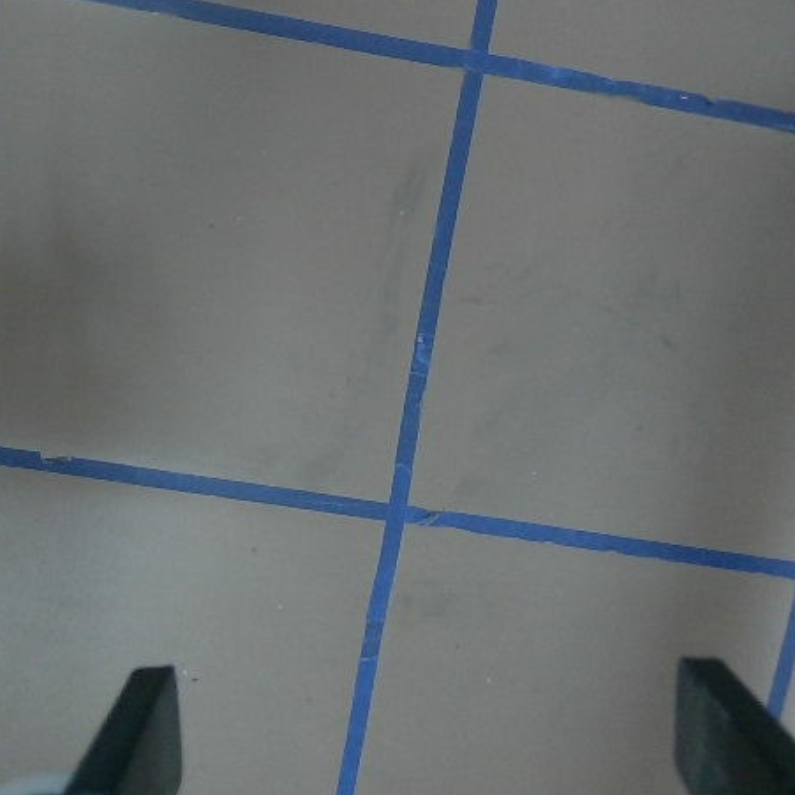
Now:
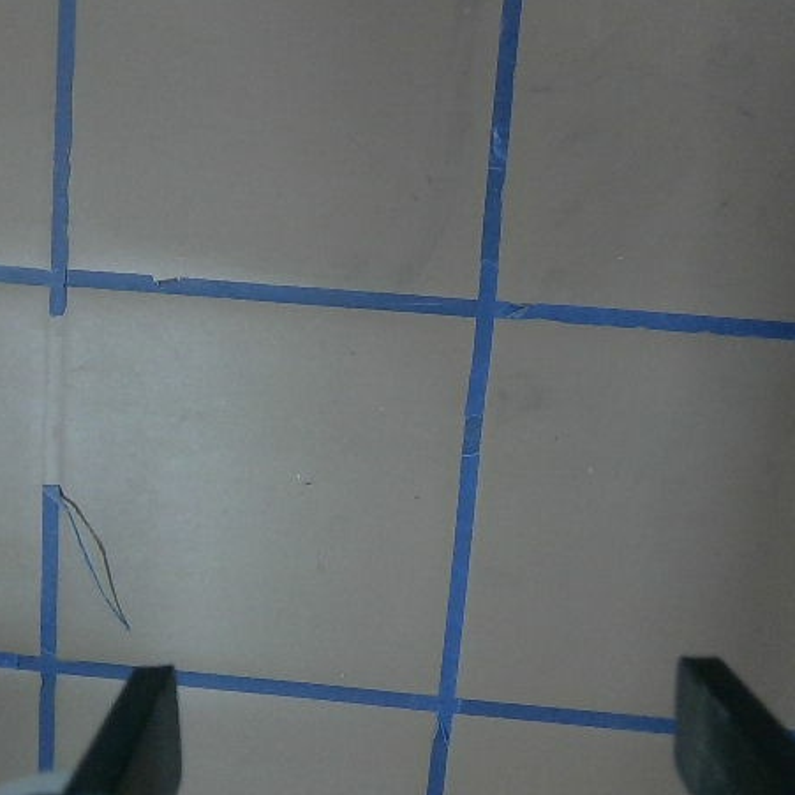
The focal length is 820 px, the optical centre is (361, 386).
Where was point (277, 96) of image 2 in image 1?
[194, 277]
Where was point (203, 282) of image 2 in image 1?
[97, 465]
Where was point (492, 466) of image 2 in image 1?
[391, 671]
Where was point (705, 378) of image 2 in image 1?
[608, 596]
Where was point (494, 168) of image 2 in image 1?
[416, 373]
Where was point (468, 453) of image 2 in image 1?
[366, 658]
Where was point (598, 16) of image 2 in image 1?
[531, 233]
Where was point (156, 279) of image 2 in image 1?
[43, 456]
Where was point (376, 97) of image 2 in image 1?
[299, 290]
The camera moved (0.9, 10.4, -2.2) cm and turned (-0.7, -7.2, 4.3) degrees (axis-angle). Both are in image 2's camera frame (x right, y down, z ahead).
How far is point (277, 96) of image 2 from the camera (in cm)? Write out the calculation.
Match in image 1: (194, 277)
Lens distortion: small
With the camera's turn undone = (194, 277) rotated by (0.7, 7.2, -4.3) degrees = (291, 278)
Disparity in y = 278 - 96 = 182 px
Pixels from centre = 278 - 386 = -108 px
Depth = (focal length × move down - pixels from centre × move ahead) / disparity = (820 × 10.4 - (-108) × (-2.2)) / 182 = (8528 - 237.6) / 182 = 8290.4 / 182 = 45.6 cm
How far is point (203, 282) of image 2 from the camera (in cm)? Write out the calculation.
Match in image 1: (97, 465)
Lens distortion: small
With the camera's turn undone = (97, 465) rotated by (0.7, 7.2, -4.3) degrees = (213, 468)
Disparity in y = 468 - 282 = 186 px
Pixels from centre = 468 - 386 = 82 px
Depth = (focal length × move down - pixels from centre × move ahead) / disparity = (820 × 10.4 - 82 × (-2.2)) / 186 = (8528 - (-180.4)) / 186 = 8708.4 / 186 = 46.8 cm
